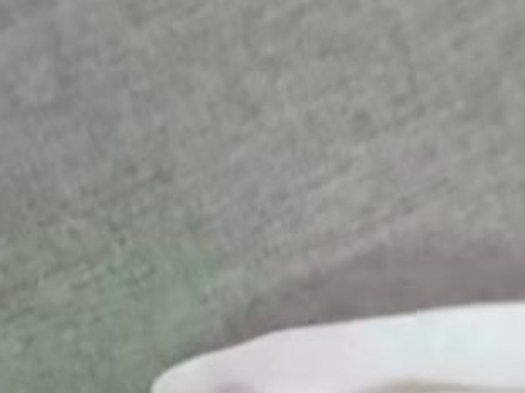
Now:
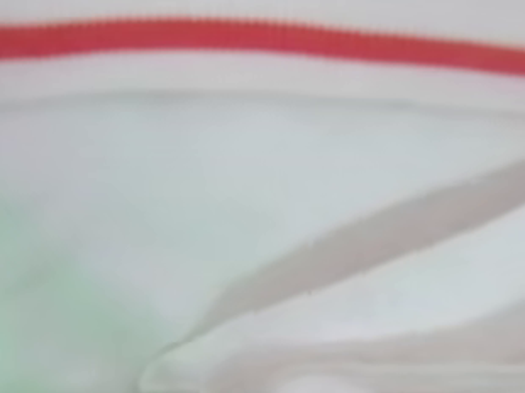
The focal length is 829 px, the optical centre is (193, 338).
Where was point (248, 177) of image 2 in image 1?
out of view
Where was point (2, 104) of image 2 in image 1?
out of view
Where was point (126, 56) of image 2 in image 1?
out of view
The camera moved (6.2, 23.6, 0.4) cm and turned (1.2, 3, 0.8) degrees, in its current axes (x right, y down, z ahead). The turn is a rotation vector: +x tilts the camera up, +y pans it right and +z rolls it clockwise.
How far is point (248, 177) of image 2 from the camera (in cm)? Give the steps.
Same point in image 1: out of view, so can't triangulate
Estimated depth ≈ 12.2 cm
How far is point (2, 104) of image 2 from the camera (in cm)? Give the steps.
Same point in image 1: out of view, so can't triangulate
Estimated depth ≈ 11.2 cm
